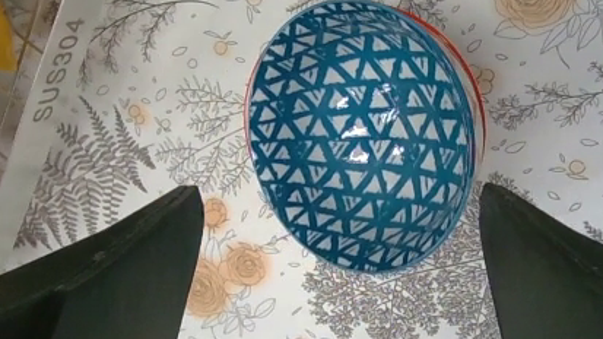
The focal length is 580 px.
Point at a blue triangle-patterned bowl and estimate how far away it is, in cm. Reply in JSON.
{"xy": [365, 120], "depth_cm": 23.1}
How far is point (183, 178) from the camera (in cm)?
37.0
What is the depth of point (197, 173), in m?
0.366
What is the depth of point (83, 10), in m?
0.295
